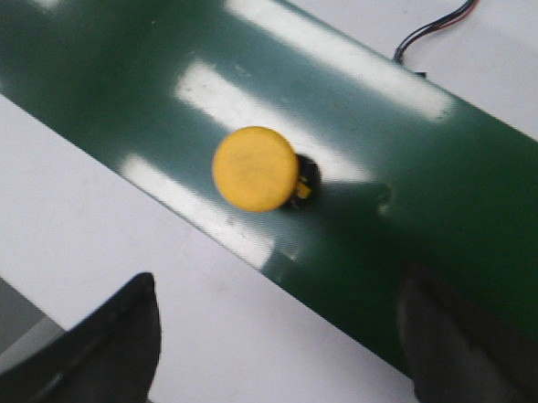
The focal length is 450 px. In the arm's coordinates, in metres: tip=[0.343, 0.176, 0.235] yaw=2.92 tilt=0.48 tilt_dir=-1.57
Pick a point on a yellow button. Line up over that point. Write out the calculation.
Yellow button: pixel (256, 162)
Spot straight below the gripper: (312, 260)
Error right in the picture: about -0.015 m
Error up in the picture: about 0.045 m
Picture right, in the arm's axes = (cos(yaw), sin(yaw)) = (cos(2.92), sin(2.92)) = (-0.976, 0.220)
Picture up, in the arm's axes = (-sin(yaw), cos(yaw)) = (-0.220, -0.976)
Move = error right * picture right + error up * picture up = -0.015 * (-0.976, 0.220) + 0.045 * (-0.220, -0.976) = (0.005, -0.047) m
New position = tip + move = (0.343, 0.176) + (0.005, -0.047) = (0.348, 0.129) m
Length of the move = sqrt(0.005^2 + (-0.047)^2) = 0.047 m
Lined up before the move (within 0.02 m)? 0.047 >= 0.02, so no
